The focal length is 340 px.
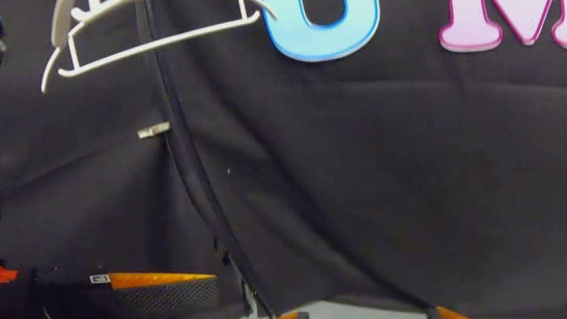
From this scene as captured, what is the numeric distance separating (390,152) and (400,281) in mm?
405

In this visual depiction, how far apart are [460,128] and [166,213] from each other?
880mm

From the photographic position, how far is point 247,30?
71.2 centimetres

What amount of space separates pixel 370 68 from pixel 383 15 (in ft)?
0.384

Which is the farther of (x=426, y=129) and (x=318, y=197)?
(x=318, y=197)

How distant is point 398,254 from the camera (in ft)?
2.358

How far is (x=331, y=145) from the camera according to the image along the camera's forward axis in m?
0.700

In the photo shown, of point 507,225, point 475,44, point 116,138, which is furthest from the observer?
point 116,138

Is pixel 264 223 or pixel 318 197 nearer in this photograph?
pixel 318 197

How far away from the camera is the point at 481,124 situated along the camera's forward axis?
0.480m

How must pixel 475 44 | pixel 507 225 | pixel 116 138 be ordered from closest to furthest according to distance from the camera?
pixel 475 44
pixel 507 225
pixel 116 138

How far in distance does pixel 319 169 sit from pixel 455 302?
51.5 centimetres

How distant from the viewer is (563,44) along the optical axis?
0.337 m

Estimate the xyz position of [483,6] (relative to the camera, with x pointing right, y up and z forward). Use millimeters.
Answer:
(297, 282, 398)

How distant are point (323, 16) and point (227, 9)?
0.277 m

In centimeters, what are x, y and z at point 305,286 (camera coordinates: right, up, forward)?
(5.5, -47.7, 102.7)

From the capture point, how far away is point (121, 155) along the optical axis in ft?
2.916

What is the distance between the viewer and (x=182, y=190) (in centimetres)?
101.4

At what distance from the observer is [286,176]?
2.711ft

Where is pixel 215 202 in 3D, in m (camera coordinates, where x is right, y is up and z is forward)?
(-0.137, -0.093, 0.638)

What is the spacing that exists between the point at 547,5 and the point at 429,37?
0.214 metres

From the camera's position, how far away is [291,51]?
2.174 feet

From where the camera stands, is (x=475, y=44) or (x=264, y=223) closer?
(x=475, y=44)
